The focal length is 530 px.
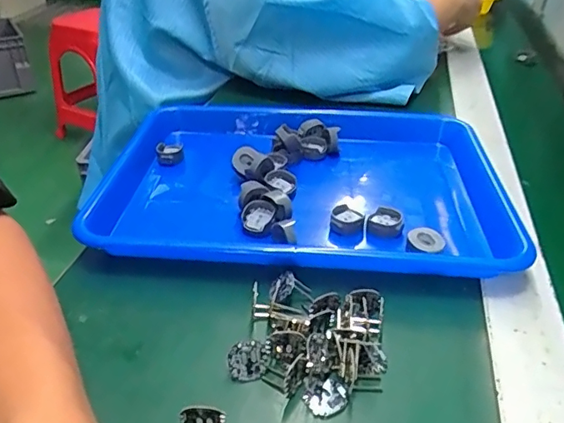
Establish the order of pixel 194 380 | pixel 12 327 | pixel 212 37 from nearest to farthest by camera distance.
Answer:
1. pixel 12 327
2. pixel 194 380
3. pixel 212 37

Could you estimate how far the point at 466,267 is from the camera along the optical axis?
36.3cm

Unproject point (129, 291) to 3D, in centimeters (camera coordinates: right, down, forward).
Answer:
(-10.7, 5.6, 36.9)

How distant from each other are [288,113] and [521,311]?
1.025 ft

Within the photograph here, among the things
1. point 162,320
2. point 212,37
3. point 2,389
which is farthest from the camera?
point 212,37

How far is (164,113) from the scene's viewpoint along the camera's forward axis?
1.874 ft

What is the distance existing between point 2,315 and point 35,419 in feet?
0.265

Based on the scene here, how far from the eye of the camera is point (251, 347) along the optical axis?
1.023ft

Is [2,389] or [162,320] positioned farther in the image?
[162,320]

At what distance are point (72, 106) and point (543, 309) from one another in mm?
2262

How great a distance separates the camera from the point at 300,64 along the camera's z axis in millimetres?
646

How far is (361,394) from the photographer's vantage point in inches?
11.97

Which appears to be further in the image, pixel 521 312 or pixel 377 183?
pixel 377 183

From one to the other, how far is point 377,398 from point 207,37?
0.504m

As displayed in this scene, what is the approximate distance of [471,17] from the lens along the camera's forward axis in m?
0.812

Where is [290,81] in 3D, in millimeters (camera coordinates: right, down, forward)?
(10, -162, 661)

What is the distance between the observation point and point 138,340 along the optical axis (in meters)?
0.331

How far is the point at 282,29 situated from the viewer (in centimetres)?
63.0

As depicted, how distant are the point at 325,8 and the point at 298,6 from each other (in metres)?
0.031

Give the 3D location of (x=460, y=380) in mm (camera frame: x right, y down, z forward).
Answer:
(105, 99, 314)

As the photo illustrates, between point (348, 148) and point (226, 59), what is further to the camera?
point (226, 59)

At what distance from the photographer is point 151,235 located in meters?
0.587

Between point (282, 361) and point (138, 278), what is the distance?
0.129 m
